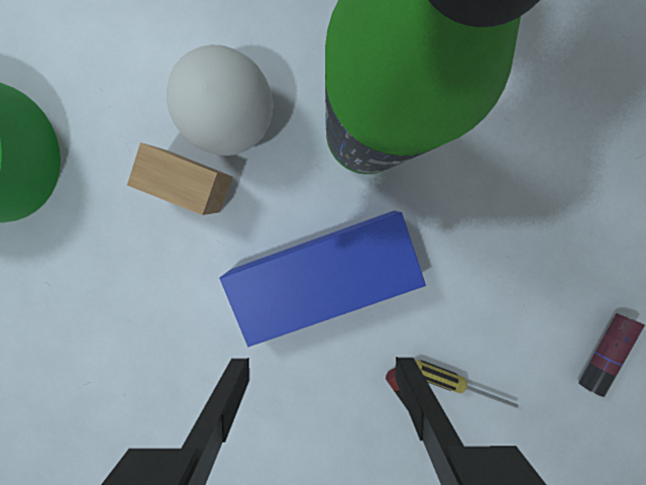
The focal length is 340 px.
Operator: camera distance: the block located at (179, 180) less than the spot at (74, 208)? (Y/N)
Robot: Y.
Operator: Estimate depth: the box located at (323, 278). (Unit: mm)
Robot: 242 millimetres.
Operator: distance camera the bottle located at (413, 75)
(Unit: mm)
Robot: 90 millimetres.
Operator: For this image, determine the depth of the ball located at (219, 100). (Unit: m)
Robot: 0.192 metres.
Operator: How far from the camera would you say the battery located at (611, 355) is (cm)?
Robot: 26.2 centimetres.
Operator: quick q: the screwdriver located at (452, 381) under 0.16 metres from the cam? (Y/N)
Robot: N.
